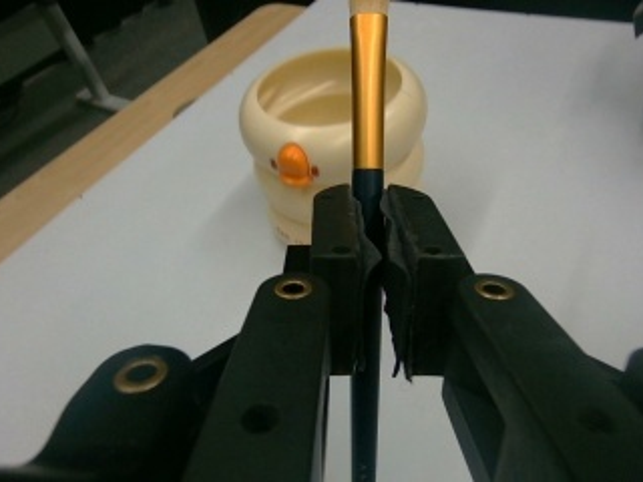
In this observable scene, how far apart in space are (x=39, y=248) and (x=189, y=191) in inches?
4.53

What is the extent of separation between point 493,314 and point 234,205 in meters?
0.28

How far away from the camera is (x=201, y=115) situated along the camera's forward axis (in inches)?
16.37

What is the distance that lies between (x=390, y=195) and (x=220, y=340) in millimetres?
178

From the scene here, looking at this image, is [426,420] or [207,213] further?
[207,213]

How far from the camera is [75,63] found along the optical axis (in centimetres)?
155.6

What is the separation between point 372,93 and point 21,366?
0.893 feet

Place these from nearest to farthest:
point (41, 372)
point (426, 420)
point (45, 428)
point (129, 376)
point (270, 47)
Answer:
point (129, 376)
point (426, 420)
point (45, 428)
point (41, 372)
point (270, 47)

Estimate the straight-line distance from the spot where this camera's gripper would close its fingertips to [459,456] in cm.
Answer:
14.2

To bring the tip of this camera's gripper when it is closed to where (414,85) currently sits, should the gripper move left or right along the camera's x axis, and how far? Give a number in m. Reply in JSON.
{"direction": "right", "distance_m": 0.035}

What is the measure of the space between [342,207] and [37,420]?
0.772ft

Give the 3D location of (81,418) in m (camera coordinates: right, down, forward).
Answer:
(-0.030, 0.022, 0.055)

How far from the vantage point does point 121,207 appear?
346 millimetres

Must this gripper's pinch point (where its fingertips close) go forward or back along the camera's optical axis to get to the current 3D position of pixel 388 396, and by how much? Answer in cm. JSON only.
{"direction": "forward", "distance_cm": 11.2}

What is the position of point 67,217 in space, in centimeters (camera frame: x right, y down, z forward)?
(-19.7, -1.8, 34.7)

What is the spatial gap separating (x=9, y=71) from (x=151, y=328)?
158.1cm

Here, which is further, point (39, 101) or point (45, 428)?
point (39, 101)

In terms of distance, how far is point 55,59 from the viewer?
1935 mm

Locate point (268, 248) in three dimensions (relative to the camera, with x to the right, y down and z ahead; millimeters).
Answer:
(-36, 5, 298)

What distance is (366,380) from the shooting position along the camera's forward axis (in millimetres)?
108

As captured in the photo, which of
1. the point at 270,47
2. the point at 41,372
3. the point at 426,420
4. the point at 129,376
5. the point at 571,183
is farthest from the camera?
the point at 270,47

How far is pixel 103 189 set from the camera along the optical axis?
1.190ft

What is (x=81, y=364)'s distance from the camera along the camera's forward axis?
25.9 cm

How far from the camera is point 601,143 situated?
1.052ft

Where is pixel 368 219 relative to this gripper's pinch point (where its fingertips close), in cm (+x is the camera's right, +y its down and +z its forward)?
(-0.2, -0.7, 0.1)

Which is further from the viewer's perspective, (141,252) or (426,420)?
(141,252)

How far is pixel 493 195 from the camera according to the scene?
30.1 cm
